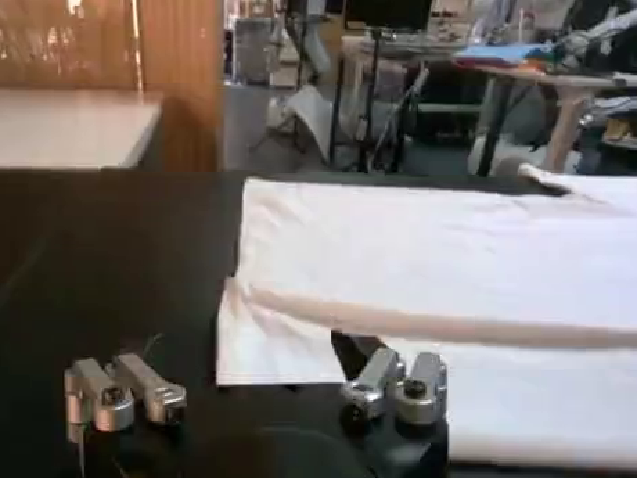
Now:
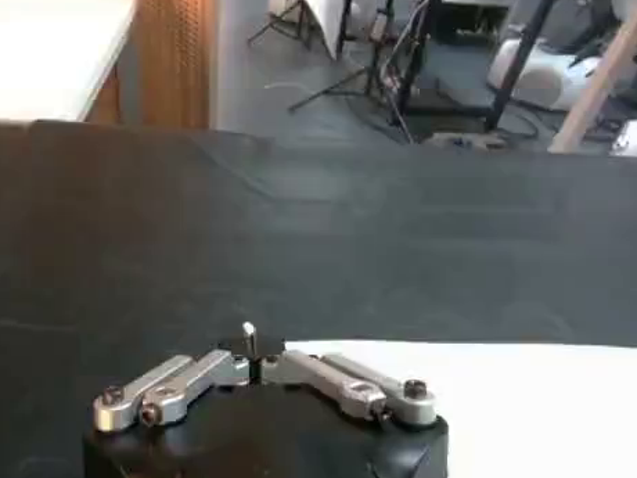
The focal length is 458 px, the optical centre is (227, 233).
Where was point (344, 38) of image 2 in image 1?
[334, 143]
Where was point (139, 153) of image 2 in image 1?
[173, 185]
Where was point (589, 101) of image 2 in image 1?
hidden
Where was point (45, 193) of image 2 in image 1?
[115, 204]
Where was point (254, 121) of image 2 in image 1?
hidden
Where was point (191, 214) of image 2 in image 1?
[210, 211]
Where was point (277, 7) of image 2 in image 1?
[274, 122]
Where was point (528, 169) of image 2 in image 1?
[440, 186]
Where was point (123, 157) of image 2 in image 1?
[163, 187]
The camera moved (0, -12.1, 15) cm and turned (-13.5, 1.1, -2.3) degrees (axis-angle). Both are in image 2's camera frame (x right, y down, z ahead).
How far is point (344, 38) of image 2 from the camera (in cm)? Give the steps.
Same point in image 1: (334, 143)
Lens distortion: small
Without the rotation = (334, 143) rotated by (13.5, -1.1, 2.3) degrees = (339, 29)
Shift in y = 29 - 38 = -9 px, too small to triangulate
Estimated depth: about 303.5 cm
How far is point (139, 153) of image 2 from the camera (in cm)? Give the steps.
Same point in image 1: (173, 185)
Lens distortion: small
Without the rotation = (173, 185) rotated by (13.5, -1.1, 2.3) degrees = (165, 68)
Shift in y = 68 - 153 = -85 px
Pixels from centre = 68 - 233 = -165 px
Depth = (focal length * move down - pixels from centre * move ahead) / shift = (458 * (-12.1) - (-165) * 15) / (-85) = (-5541.8 - (-2475)) / (-85) = -3066.8 / (-85) = 36.1 cm
